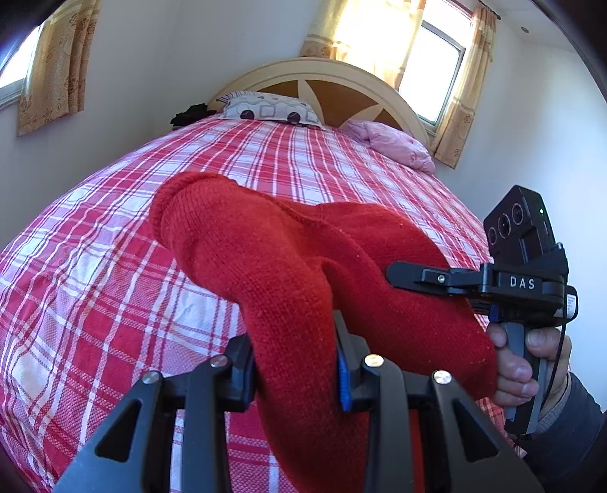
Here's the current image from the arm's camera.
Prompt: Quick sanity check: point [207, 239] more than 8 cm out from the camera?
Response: yes

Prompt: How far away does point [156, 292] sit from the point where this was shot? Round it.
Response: roughly 22 cm

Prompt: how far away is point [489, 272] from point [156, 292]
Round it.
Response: roughly 29 cm

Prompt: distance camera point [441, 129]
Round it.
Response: roughly 144 cm

